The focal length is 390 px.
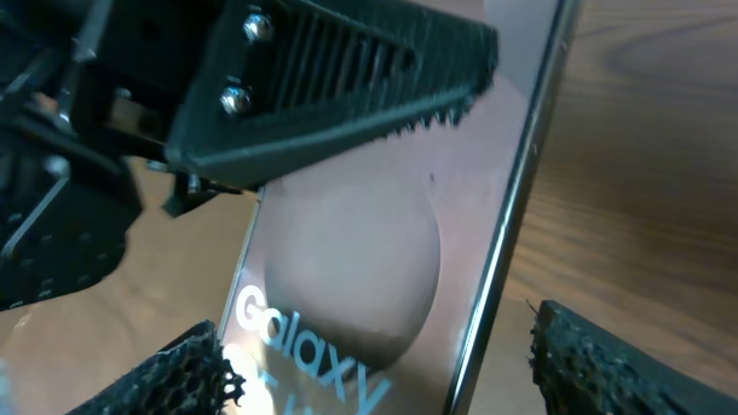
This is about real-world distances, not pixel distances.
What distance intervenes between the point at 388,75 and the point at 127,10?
6.5cm

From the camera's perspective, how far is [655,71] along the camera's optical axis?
337 millimetres

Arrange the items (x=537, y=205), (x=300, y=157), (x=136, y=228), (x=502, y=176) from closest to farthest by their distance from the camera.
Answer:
1. (x=502, y=176)
2. (x=300, y=157)
3. (x=537, y=205)
4. (x=136, y=228)

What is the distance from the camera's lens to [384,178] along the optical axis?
9.6 centimetres

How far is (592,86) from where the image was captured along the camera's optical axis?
14.26 inches

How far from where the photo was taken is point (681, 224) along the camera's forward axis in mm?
272

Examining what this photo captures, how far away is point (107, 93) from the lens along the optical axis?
102mm

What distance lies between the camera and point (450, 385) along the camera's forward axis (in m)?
0.08

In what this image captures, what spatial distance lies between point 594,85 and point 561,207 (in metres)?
0.13

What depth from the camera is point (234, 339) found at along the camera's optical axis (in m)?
0.11

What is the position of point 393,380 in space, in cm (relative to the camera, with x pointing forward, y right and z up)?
(8.4, 0.5, -3.7)

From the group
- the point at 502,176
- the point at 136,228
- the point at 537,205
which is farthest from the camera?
the point at 136,228

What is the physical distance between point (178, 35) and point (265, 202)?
0.05 metres

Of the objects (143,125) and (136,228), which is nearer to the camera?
(143,125)

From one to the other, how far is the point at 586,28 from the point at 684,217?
226 mm

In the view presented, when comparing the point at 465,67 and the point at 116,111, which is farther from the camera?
the point at 116,111

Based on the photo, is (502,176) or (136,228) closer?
(502,176)

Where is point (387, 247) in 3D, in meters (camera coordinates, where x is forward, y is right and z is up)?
(0.091, 0.004, -0.009)

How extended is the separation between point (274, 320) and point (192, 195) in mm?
83

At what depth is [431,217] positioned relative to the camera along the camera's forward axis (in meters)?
0.09

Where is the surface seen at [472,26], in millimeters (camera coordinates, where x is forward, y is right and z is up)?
(83, 22, 39)

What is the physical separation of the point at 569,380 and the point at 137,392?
2.96 inches

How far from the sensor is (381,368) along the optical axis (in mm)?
86
